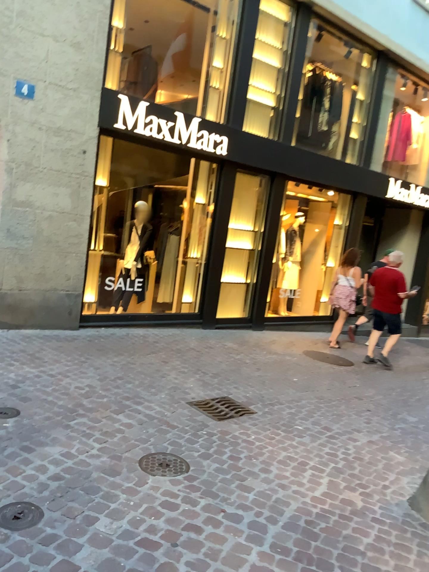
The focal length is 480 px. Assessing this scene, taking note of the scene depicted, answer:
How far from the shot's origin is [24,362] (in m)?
4.11

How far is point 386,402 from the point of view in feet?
15.5

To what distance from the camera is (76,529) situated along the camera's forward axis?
6.65ft

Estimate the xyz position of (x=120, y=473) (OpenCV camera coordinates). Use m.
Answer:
(-0.50, 1.04, 2.56)

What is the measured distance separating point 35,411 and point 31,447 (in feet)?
1.67

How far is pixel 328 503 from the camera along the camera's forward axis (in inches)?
101

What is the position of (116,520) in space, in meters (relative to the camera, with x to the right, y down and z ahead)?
(-0.44, 1.08, 2.13)

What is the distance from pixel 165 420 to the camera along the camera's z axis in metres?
3.44

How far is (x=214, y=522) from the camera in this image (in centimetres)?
221

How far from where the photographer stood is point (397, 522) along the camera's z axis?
2.47 meters

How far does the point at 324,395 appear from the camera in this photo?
15.2 ft

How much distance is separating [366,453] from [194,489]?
1.48 metres

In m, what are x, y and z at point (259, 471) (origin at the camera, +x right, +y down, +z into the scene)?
(0.27, 1.15, 2.85)

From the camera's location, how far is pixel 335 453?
3309 millimetres

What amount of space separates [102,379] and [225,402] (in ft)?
3.50
